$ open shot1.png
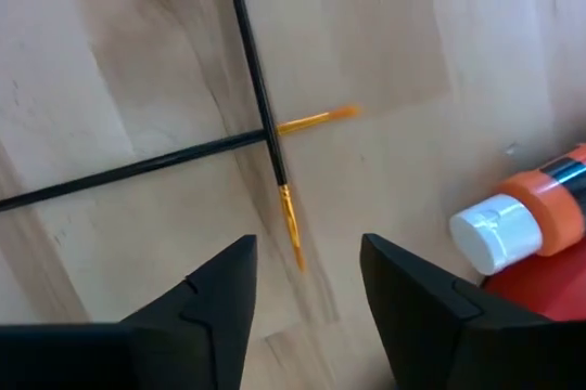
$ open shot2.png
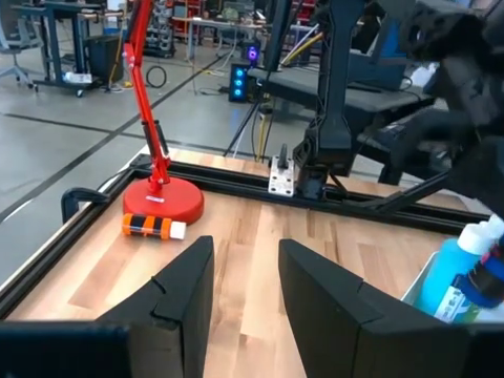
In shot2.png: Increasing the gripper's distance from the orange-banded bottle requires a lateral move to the right.
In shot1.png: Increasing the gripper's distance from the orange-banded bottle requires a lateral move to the left.
